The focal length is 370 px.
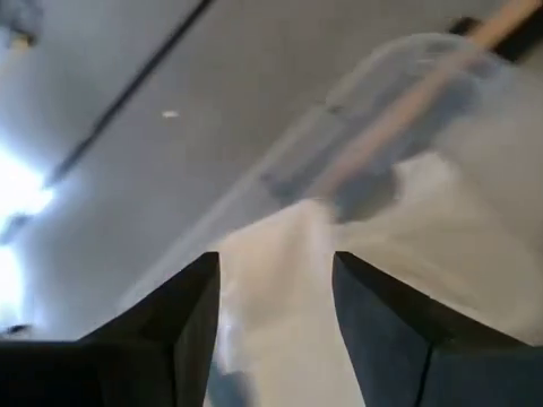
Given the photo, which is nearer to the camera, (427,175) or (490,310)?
(490,310)

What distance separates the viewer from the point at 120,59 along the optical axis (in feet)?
6.19

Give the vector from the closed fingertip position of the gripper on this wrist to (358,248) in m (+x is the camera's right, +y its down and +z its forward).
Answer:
(0.072, 0.019, 0.217)

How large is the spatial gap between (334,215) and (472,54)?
0.18m

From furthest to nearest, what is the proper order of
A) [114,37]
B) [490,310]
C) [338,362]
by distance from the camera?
[114,37] > [338,362] > [490,310]

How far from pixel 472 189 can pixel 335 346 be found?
171 mm

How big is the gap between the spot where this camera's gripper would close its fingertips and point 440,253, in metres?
0.23

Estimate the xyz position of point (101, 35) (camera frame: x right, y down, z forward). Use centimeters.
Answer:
(-95.3, -94.0, 198.6)

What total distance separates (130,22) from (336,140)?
1.97m

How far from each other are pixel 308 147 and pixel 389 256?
129mm

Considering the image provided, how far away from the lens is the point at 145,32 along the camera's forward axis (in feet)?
6.05

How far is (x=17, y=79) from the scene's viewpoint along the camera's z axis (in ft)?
7.47

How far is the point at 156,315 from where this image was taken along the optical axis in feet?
0.21

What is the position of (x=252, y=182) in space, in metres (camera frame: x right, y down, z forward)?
(-0.020, -0.022, 0.386)

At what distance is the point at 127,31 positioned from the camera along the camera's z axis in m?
1.90

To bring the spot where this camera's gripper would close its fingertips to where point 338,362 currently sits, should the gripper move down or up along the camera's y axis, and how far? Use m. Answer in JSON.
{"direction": "down", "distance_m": 0.114}

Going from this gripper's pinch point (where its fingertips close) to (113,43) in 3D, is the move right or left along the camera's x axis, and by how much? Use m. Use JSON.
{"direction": "left", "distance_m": 0.859}

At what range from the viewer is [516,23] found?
30.7 cm

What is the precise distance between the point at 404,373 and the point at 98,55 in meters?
2.30

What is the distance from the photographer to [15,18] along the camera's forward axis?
238.7cm

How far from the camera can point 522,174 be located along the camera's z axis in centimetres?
29.1

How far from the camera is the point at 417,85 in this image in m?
0.33

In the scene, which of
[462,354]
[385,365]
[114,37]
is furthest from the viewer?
[114,37]

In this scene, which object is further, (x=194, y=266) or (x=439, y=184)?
(x=439, y=184)

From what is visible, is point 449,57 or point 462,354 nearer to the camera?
point 462,354

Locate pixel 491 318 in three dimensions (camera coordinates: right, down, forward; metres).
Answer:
(0.153, 0.080, 0.265)

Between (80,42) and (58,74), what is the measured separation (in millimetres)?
235
